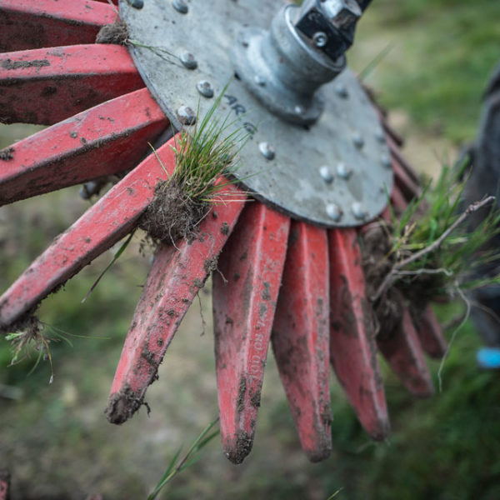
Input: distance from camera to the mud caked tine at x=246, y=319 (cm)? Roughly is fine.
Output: 45 centimeters
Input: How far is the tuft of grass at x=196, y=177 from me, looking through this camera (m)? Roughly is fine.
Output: 0.44 meters
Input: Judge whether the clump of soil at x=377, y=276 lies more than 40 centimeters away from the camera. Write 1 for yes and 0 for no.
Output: 1
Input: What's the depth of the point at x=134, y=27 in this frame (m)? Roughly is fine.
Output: 0.47 meters
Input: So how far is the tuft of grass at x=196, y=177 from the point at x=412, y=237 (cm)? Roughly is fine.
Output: 17 centimeters
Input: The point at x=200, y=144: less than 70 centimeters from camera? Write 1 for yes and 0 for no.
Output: 1
